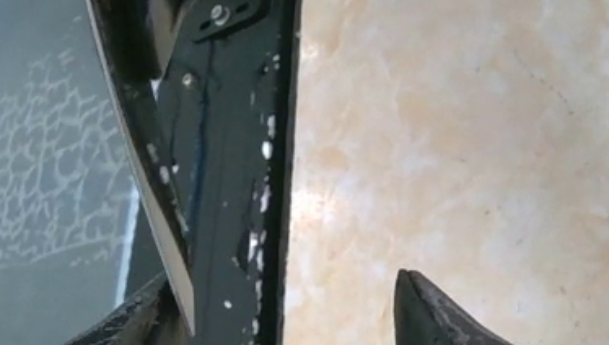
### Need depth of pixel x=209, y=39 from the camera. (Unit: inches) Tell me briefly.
Roughly 19.6 in from the viewpoint.

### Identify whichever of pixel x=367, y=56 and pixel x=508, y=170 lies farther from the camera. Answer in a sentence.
Pixel x=367, y=56 is further.

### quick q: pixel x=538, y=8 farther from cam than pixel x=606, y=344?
Yes

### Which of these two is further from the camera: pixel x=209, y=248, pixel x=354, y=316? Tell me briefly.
Probably pixel x=209, y=248.

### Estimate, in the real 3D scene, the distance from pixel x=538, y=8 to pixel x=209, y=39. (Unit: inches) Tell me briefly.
Somewhere around 9.4 in.

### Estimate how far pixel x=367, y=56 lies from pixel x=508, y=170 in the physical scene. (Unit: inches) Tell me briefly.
4.7 in

